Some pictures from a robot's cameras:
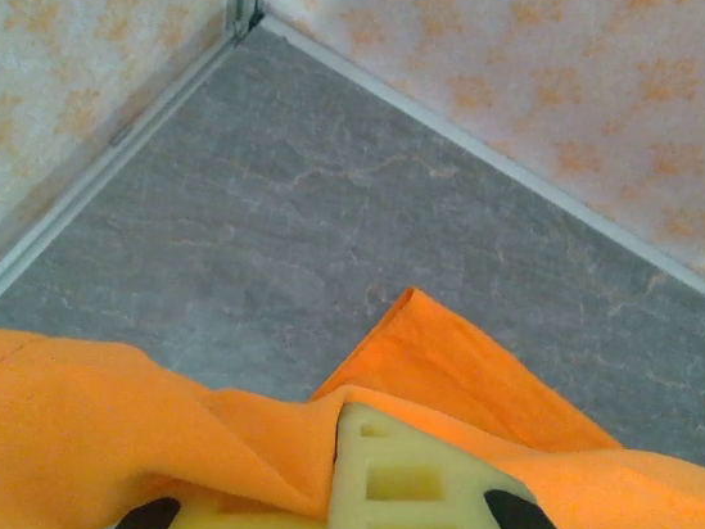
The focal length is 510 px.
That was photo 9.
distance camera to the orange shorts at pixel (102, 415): 72 millimeters.
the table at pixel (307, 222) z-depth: 503 millimeters.
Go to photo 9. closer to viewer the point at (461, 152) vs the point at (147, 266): The point at (147, 266).
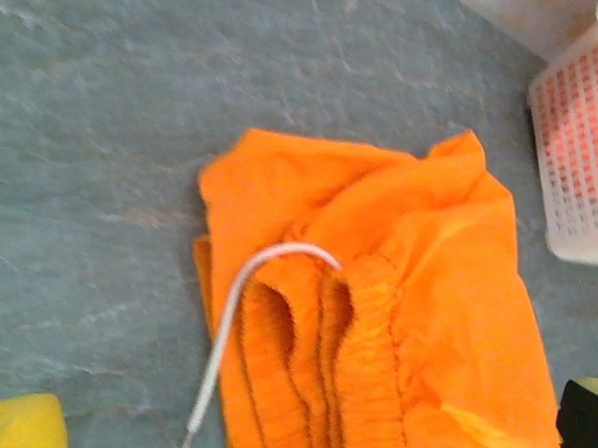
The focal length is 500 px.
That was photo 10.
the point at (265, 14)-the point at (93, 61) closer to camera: The point at (93, 61).
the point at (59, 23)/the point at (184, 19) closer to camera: The point at (59, 23).
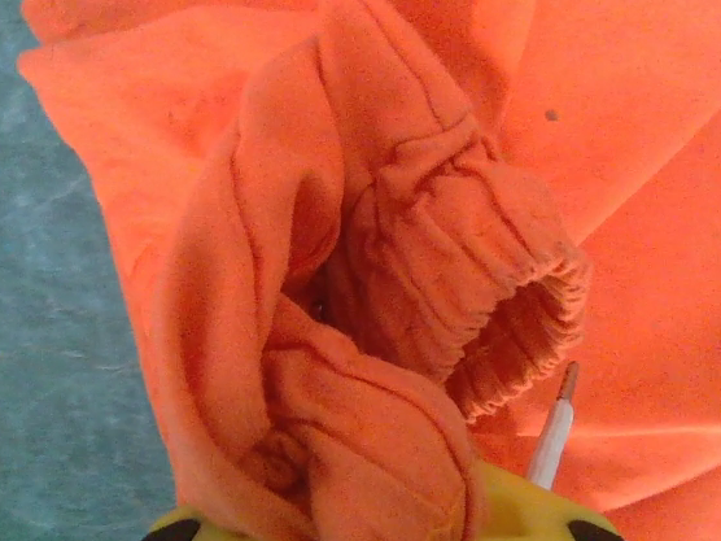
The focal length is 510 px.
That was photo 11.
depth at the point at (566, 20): 181 millimeters.
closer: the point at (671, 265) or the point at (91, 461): The point at (671, 265).
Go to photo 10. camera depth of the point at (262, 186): 294 millimeters.
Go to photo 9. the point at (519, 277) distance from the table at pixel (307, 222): 231 millimeters.
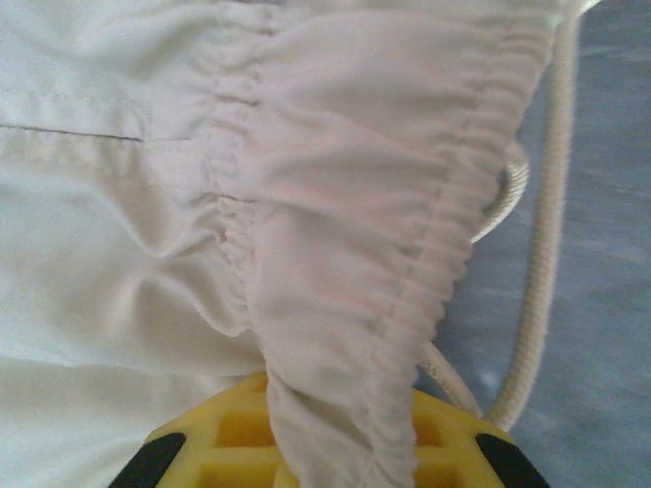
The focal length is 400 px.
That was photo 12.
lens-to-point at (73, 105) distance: 114 millimeters.
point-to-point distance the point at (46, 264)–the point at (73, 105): 48 millimeters.
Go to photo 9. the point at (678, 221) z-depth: 584 millimeters.
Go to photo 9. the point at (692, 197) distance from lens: 551 millimeters.
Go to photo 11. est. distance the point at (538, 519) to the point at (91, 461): 313 millimeters.
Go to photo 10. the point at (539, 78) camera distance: 511 millimeters.
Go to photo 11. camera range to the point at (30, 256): 280 millimeters.
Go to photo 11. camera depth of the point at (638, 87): 184 millimeters.
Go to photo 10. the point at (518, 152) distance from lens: 503 millimeters.
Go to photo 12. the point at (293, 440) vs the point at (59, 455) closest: The point at (293, 440).
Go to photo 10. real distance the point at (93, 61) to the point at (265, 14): 135 millimeters.
